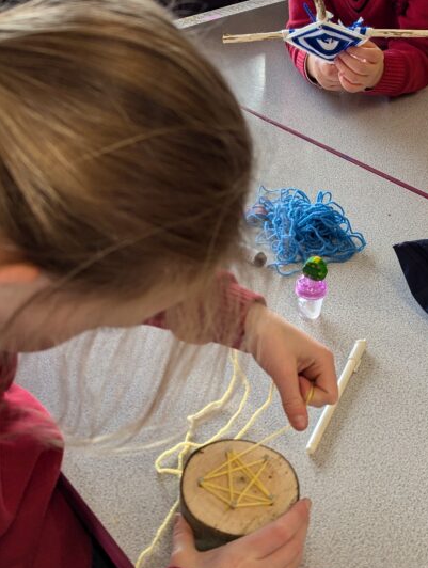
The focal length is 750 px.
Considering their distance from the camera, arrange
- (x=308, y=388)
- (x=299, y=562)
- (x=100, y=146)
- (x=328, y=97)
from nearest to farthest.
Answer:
(x=100, y=146) < (x=299, y=562) < (x=308, y=388) < (x=328, y=97)

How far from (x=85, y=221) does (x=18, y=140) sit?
63mm

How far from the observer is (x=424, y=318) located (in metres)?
0.92

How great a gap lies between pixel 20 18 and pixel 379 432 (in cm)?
53

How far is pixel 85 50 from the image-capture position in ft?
1.48

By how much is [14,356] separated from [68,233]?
221 millimetres

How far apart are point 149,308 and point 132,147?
0.14 metres

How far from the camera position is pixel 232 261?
1.83 ft

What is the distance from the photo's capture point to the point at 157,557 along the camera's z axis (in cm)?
66

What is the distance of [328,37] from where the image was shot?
133 cm

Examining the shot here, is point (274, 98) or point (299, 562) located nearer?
point (299, 562)

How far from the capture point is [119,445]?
76 centimetres

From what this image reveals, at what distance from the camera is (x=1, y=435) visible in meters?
0.66

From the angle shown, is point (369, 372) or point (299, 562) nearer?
point (299, 562)

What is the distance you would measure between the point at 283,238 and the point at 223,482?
415 mm

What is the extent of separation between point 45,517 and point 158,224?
38 centimetres

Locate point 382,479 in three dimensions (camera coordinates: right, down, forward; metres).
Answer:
(0.16, 0.18, 0.73)

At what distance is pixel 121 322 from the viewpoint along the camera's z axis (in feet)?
1.80

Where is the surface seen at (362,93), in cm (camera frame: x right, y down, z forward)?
(28, -37, 143)

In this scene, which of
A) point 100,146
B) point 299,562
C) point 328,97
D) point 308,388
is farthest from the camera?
point 328,97

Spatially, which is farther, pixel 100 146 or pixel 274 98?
pixel 274 98

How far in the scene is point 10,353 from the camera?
0.61 metres

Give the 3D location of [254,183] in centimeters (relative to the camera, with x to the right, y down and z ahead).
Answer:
(3, -7, 54)
